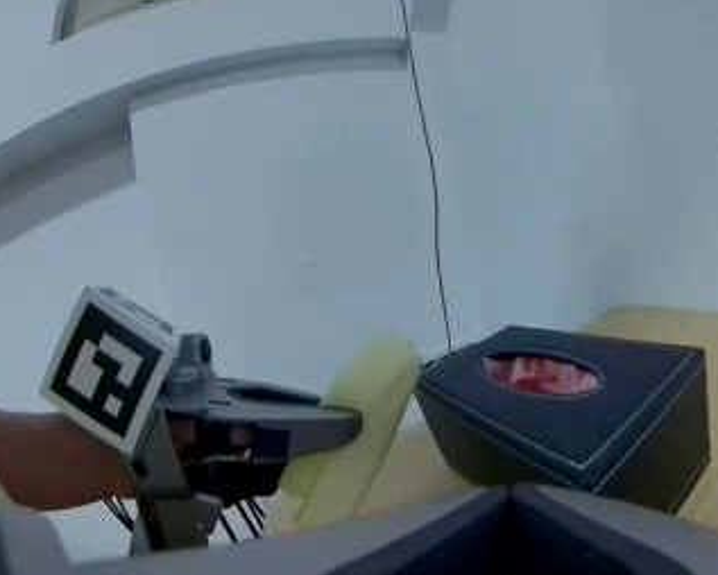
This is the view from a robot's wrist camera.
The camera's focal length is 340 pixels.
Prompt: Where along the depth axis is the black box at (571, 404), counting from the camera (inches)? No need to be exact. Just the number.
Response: 6

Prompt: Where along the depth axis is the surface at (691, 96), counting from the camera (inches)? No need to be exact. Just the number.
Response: 10

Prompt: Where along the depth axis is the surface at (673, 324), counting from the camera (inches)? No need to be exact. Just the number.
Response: 12

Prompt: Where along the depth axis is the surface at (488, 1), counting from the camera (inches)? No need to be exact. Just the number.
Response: 24

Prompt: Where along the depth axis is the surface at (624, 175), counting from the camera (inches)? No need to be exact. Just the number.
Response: 16

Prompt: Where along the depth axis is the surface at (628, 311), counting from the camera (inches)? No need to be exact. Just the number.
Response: 17

